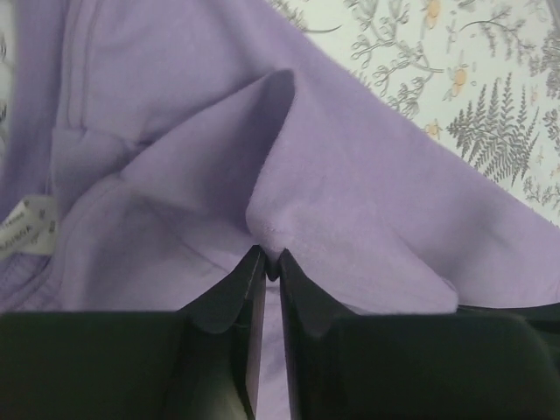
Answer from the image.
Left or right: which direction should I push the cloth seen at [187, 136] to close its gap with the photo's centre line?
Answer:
right
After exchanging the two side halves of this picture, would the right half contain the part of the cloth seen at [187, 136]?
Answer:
yes
